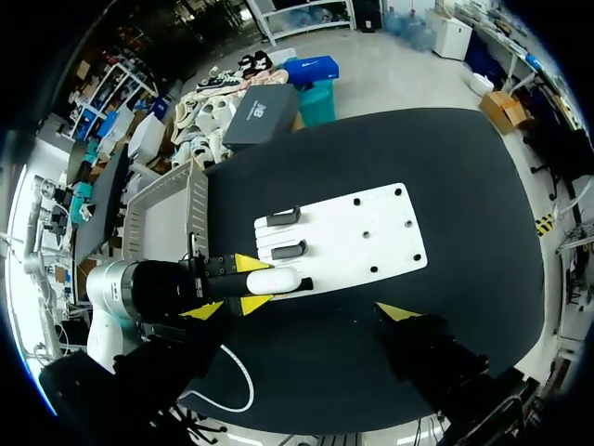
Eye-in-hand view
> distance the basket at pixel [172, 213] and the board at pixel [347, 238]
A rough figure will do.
Roughly 19 in.
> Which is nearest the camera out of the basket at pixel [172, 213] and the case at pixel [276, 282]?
The case.
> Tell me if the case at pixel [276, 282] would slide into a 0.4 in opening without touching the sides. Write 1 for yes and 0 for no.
0
